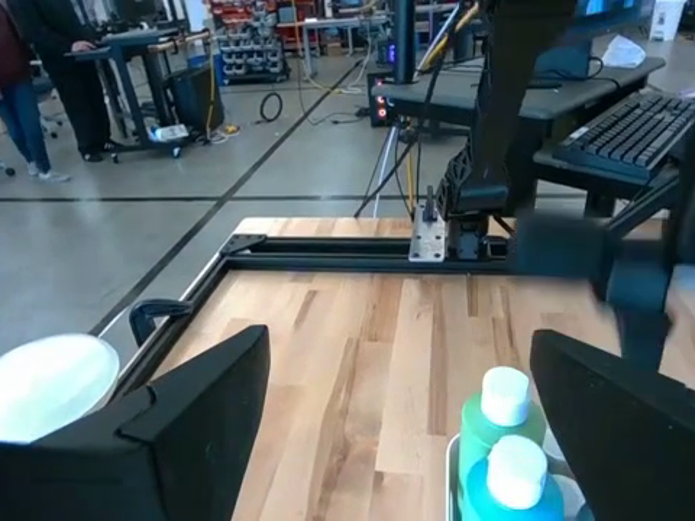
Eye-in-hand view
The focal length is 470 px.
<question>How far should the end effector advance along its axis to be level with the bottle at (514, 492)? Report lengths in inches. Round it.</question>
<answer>3in</answer>
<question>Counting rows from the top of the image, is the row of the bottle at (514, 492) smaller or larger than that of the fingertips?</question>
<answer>larger</answer>
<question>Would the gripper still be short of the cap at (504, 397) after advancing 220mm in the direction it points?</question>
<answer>no</answer>
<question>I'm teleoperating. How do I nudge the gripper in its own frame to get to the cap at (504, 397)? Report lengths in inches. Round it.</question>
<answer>3in to the right, 4in down and 5in forward</answer>
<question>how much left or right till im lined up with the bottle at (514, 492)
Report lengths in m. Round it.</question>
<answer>0.06m to the right</answer>
